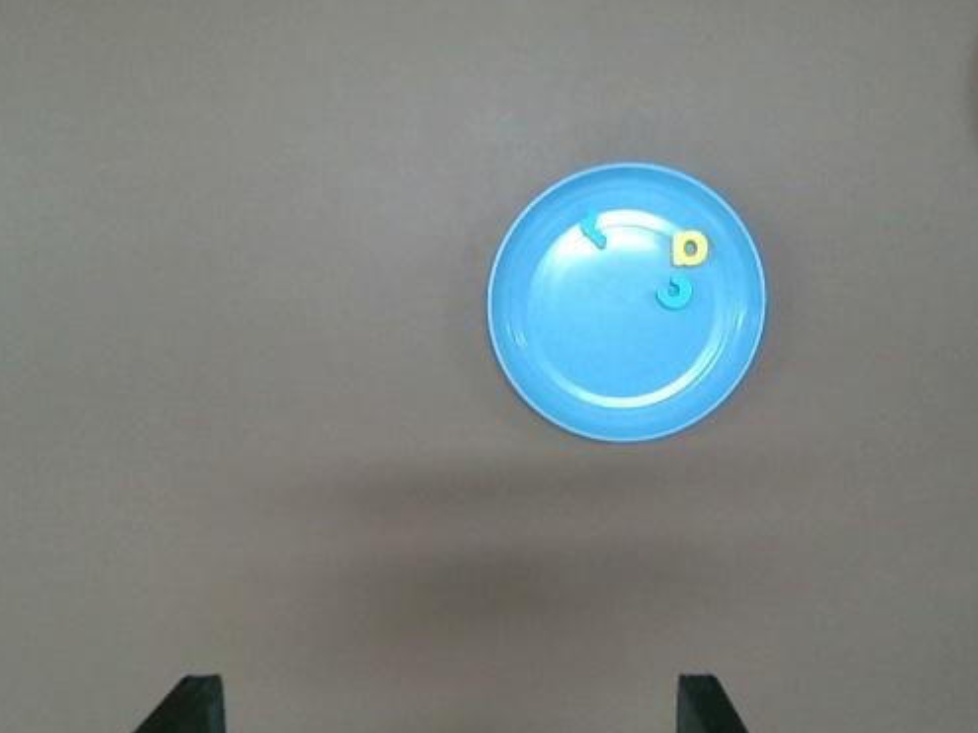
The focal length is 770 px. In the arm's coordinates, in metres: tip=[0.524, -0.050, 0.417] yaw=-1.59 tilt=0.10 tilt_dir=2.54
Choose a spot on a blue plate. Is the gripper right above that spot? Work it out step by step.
Blue plate: pixel (625, 293)
Spot straight below the gripper: (517, 393)
Offset right in the picture ≈ 0.080 m
Offset up in the picture ≈ 0.070 m
Picture right, in the arm's axes = (cos(yaw), sin(yaw)) = (cos(-1.59), sin(-1.59)) = (-0.019, -1.000)
Picture up, in the arm's axes = (-sin(yaw), cos(yaw)) = (1.000, -0.019)
Move = offset right × picture right + offset up × picture up = 0.080 × (-0.019, -1.000) + 0.070 × (1.000, -0.019) = (0.068, -0.081) m
Target = tip + move = (0.524, -0.050) + (0.068, -0.081) = (0.592, -0.131) m
Length of the move = √(0.068² + (-0.081)²) = 0.106 m
Lined up (within 0.02 m)? 0.106 ≥ 0.02, so no
